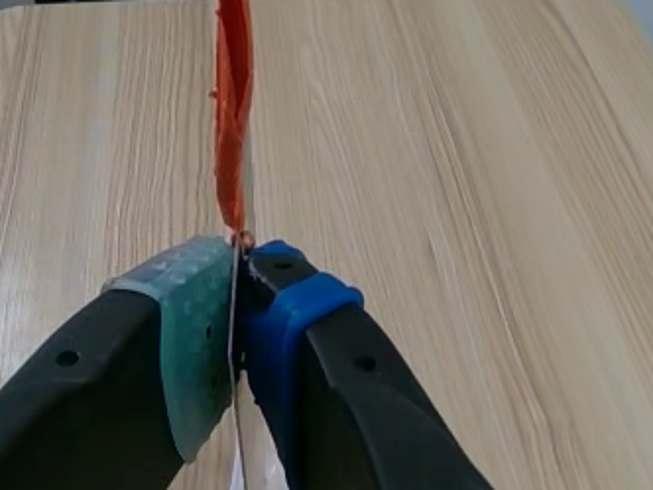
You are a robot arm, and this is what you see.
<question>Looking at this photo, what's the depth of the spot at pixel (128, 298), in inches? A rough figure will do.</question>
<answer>Roughly 4 in from the viewpoint.</answer>
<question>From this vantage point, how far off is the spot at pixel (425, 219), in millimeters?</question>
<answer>Its depth is about 551 mm.</answer>
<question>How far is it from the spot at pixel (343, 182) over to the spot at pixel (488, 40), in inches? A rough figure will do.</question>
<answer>Somewhere around 9 in.</answer>
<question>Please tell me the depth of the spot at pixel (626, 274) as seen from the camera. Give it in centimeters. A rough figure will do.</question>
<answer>Looks like 53 cm.</answer>
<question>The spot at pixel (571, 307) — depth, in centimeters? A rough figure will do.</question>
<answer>51 cm or so.</answer>
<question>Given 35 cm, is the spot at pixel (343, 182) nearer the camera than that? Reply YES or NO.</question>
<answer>NO</answer>
